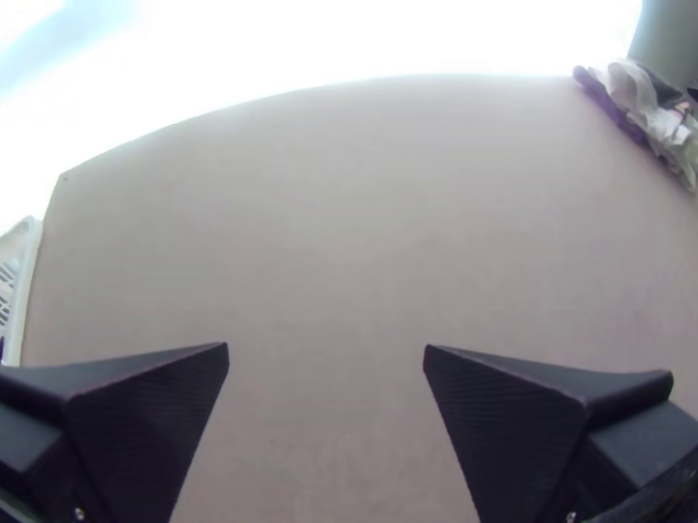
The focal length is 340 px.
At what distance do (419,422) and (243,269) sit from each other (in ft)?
0.580

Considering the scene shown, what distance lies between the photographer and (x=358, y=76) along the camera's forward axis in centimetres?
45.5

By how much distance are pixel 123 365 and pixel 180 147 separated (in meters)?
0.379

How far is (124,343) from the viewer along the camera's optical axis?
0.222 metres

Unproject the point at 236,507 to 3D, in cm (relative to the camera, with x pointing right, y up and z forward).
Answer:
(-6.9, -15.7, 16.2)

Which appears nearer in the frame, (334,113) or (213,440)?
(213,440)

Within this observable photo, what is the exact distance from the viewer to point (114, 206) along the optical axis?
1.014 ft

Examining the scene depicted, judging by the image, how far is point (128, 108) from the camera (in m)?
0.448

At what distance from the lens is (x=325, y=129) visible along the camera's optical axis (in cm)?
36.8

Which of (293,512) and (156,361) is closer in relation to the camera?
(156,361)

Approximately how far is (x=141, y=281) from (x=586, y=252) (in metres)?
0.424

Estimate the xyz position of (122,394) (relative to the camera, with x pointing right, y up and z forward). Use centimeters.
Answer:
(-4.4, -2.6, 5.0)

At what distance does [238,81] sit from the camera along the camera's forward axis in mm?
483

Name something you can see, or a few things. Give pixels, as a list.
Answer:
- shirt (657, 122)

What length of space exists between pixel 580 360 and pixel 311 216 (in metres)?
0.263

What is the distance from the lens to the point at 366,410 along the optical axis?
0.665 ft

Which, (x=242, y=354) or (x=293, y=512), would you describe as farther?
(x=242, y=354)

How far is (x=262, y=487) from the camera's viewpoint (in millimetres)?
171
